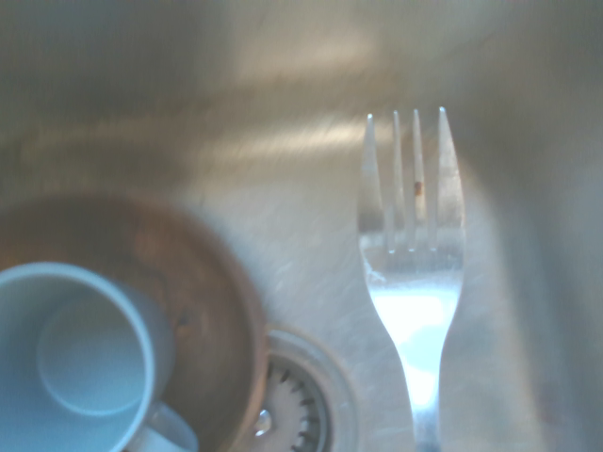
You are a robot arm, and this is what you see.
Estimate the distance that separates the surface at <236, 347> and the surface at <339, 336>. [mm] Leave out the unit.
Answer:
62
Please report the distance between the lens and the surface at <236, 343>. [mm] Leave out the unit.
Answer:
315
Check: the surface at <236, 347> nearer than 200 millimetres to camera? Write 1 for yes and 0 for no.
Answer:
0
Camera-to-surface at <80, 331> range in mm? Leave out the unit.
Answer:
319
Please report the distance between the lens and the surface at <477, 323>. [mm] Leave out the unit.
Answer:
335
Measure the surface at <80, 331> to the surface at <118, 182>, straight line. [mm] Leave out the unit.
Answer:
91
